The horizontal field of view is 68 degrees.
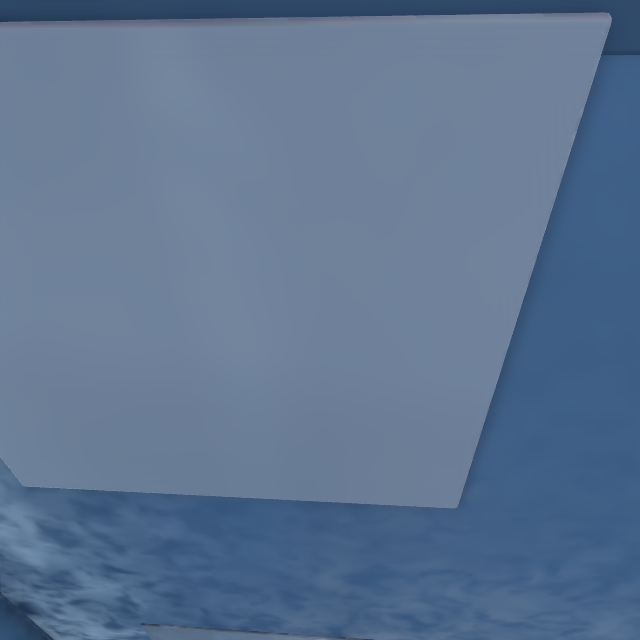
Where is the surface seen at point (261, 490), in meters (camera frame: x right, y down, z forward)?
(-0.034, 0.098, 0.272)

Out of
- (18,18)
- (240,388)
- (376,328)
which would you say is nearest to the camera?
(18,18)

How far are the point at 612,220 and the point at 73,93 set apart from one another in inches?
6.76

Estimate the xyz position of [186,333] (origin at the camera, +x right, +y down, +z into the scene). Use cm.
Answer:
(-5.5, 0.6, 19.7)

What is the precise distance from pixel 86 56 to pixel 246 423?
0.162m

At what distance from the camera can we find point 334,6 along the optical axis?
0.400ft

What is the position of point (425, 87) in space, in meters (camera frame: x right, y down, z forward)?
(0.029, -0.064, 0.131)

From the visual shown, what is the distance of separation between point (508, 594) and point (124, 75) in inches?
15.52

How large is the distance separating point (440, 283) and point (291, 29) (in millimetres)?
94

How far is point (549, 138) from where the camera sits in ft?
0.451

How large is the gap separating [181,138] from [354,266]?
0.230 feet

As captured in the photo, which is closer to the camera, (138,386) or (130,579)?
(138,386)

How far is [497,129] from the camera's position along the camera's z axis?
13.7 cm

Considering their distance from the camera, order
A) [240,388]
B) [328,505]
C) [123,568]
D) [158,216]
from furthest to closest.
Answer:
[123,568] > [328,505] > [240,388] > [158,216]

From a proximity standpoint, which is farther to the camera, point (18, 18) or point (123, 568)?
point (123, 568)

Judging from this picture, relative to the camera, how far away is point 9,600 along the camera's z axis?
427 mm

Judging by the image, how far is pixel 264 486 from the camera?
0.883 feet

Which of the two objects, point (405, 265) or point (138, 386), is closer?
point (405, 265)

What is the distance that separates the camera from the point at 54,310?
19.4 cm

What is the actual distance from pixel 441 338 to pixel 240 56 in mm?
121

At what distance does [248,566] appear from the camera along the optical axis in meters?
0.346

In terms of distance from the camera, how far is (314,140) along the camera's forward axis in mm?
142

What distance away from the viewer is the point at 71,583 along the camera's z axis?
39.1 cm
